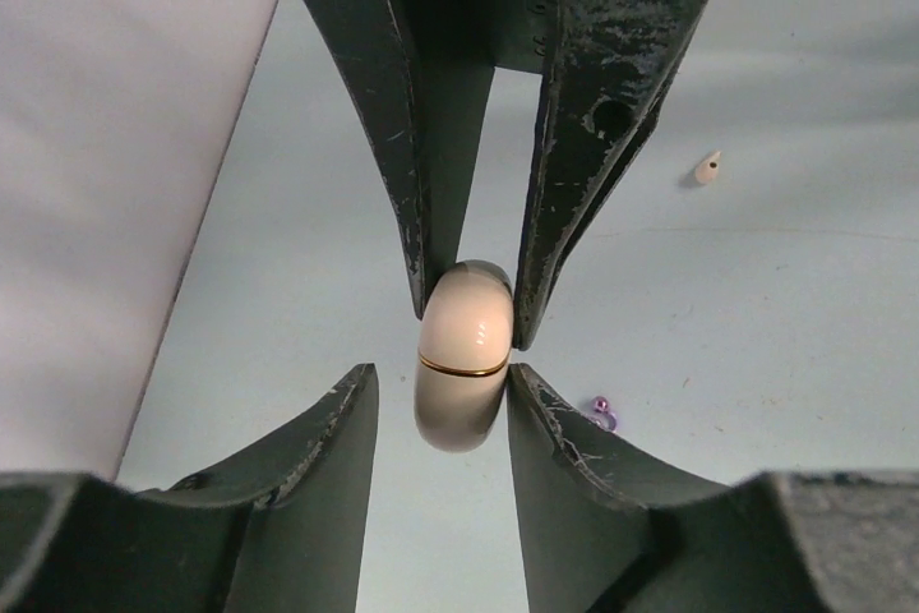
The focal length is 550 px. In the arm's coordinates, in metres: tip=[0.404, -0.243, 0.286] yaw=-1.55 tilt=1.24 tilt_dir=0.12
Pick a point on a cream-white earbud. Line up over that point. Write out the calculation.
Cream-white earbud: at (467, 325)
Going straight down, the gripper lands at: (440, 377)
Offset right in the image ~ 0.013 m
Offset up in the image ~ 0.008 m
Image right, in the arm's axes = (cos(yaw), sin(yaw)) = (cos(-1.55), sin(-1.55)) = (0.021, -1.000)
Image up, in the arm's axes = (-sin(yaw), cos(yaw)) = (1.000, 0.021)
Move = offset right * image right + offset up * image up = 0.013 * (0.021, -1.000) + 0.008 * (1.000, 0.021) = (0.008, -0.013) m
Target = tip + move = (0.404, -0.243) + (0.008, -0.013) = (0.412, -0.256) m
Length of the move = sqrt(0.008**2 + (-0.013)**2) = 0.015 m
Lined up already (within 0.02 m)? 0.015 < 0.02, so yes
